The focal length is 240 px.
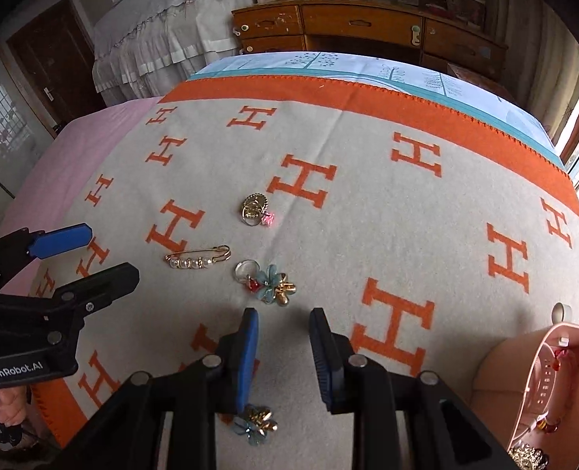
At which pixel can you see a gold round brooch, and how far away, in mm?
(253, 207), 168 mm

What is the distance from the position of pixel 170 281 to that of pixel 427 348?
17.1 cm

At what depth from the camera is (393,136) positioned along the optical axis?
0.640 ft

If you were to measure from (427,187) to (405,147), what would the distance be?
0.157 feet

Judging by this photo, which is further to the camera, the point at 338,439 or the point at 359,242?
the point at 359,242

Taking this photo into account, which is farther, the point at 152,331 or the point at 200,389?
the point at 152,331

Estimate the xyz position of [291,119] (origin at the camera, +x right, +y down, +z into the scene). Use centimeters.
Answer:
(0.2, -11.9, 22.7)

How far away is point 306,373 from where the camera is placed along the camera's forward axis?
11.3cm

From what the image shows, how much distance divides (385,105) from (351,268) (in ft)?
0.646

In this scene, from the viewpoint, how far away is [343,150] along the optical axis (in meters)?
0.192

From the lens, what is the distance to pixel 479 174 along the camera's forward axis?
0.162 metres

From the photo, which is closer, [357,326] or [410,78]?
[357,326]

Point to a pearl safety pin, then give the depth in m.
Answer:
[199,258], 0.154 m

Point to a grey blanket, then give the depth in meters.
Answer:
(361, 233), 0.150 meters

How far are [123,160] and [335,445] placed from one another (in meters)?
0.365

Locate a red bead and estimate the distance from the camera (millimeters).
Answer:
[245, 274], 147 millimeters

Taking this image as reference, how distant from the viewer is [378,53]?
75.9cm

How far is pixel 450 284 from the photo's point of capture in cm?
12.3

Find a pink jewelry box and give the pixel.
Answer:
[531, 357]

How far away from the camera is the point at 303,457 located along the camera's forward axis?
8.7 cm

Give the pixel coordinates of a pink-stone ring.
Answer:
[268, 219]

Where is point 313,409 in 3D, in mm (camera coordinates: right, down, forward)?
(13, 91, 102)

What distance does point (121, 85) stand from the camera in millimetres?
1240
